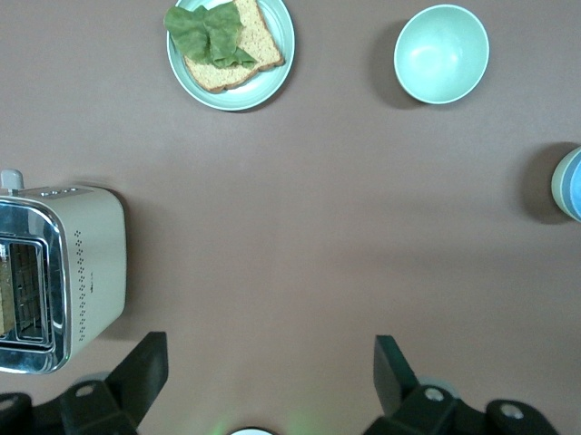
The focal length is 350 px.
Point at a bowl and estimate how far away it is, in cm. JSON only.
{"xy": [442, 49], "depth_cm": 54.3}
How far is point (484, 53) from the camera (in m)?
0.505
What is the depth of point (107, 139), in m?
0.600
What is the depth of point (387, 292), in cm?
63.0
